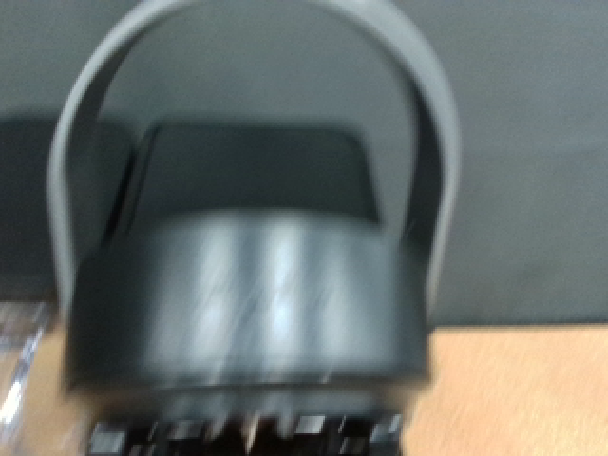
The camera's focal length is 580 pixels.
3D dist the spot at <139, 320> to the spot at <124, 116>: 37.6 cm
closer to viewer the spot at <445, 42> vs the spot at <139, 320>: the spot at <139, 320>
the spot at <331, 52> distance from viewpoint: 45.6 cm
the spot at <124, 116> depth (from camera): 46.8 cm
